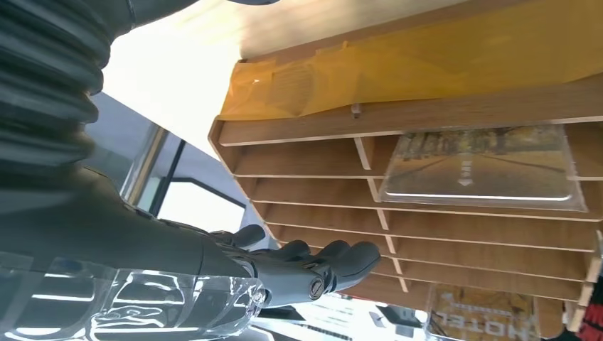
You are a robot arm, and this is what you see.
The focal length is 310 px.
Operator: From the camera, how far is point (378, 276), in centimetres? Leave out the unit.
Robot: 26.6
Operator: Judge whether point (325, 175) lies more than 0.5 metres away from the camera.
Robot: no
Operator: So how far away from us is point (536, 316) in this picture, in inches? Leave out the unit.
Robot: 7.3
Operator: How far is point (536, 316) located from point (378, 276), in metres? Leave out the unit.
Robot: 0.111
